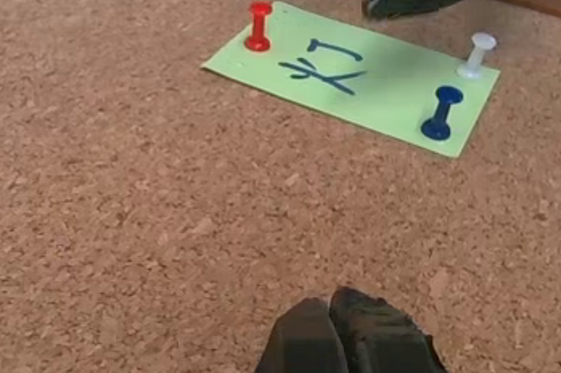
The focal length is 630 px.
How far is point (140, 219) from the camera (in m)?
0.129
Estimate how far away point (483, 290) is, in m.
0.124
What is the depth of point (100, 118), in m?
0.151
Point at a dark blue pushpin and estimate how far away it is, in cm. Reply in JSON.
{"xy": [438, 121], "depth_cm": 15.9}
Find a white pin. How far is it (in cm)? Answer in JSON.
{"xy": [478, 52], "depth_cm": 17.3}
